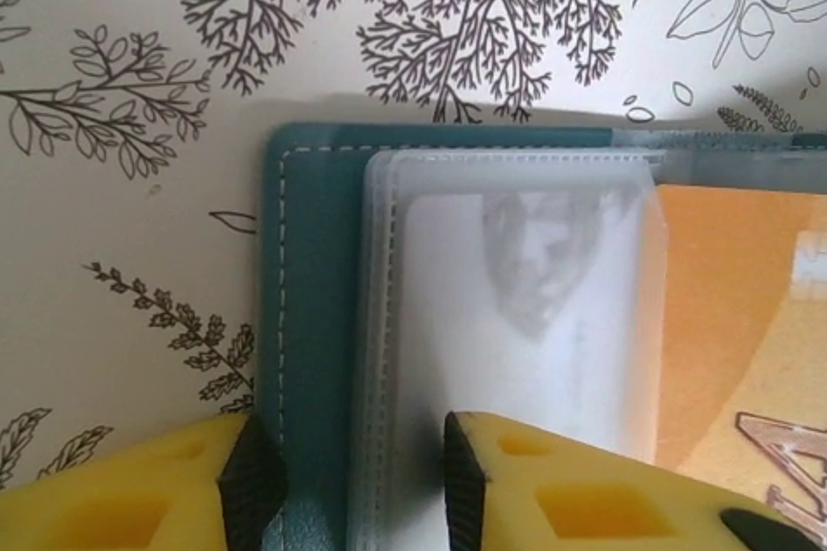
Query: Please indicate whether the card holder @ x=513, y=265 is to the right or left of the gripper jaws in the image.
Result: right
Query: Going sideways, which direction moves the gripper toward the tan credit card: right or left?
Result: right
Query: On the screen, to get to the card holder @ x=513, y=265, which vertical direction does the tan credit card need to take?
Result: up
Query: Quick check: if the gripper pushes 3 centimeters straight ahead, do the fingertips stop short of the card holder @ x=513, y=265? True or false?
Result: false
